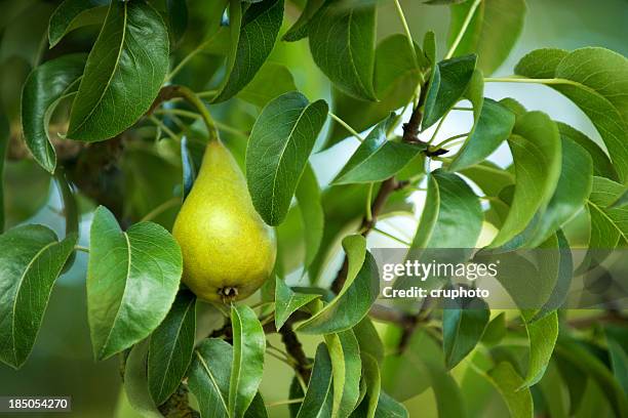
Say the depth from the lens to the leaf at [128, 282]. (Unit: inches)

22.4 inches.

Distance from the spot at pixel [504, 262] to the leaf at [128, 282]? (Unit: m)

0.221 meters.

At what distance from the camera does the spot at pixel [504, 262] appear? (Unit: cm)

66.7 centimeters.

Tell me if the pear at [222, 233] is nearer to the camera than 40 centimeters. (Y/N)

N.

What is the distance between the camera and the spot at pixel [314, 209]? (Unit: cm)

76.8 centimeters.

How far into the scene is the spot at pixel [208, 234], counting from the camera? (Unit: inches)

24.9 inches.

